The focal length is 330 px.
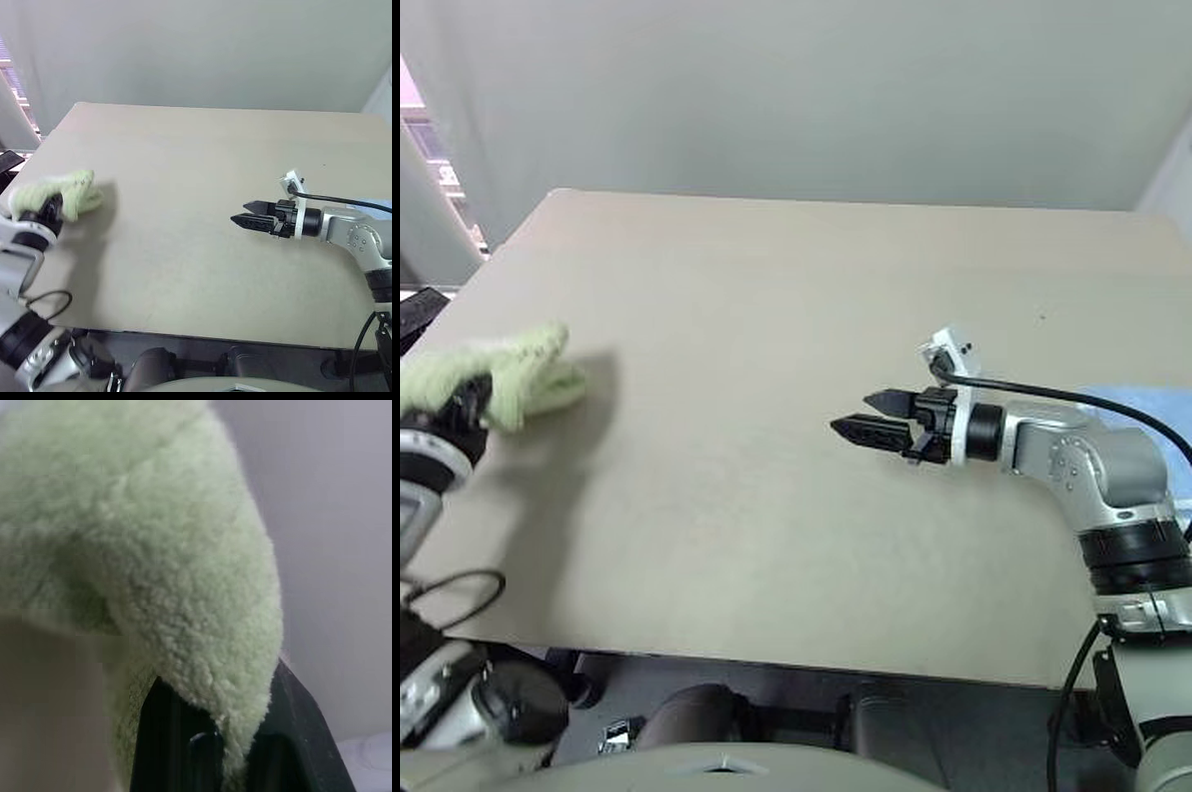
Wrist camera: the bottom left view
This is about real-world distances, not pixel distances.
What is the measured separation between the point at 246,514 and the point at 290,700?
35 mm

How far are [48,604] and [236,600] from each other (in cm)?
3.5

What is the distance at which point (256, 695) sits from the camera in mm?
62

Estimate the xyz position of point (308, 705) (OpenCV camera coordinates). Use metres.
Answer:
(0.022, 0.022, 0.067)

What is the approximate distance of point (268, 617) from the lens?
2.58 inches

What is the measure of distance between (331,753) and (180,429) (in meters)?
0.065

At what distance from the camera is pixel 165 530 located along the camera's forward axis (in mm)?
55

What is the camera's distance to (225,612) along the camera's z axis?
58 mm

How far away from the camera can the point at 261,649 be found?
63mm

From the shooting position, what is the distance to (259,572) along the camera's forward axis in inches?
2.44

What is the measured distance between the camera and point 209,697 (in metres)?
0.059

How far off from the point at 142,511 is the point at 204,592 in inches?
0.67

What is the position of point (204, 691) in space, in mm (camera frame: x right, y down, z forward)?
(1, 17, 59)

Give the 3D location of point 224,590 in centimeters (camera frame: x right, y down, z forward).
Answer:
(0.5, -0.1, 5.8)

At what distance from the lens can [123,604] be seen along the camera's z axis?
55mm

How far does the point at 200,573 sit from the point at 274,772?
0.038m

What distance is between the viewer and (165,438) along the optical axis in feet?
0.184

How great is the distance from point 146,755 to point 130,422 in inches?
2.31
